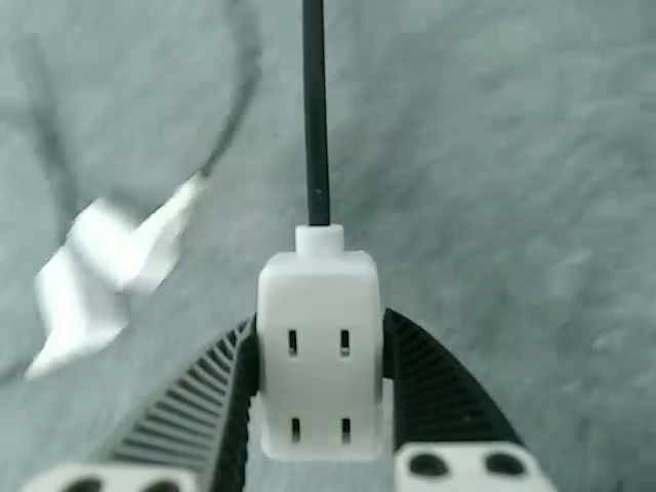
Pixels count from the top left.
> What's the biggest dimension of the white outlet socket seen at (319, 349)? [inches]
2.4 inches
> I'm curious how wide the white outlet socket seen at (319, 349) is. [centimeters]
3.2 centimeters
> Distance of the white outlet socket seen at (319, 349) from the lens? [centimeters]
11.6 centimeters
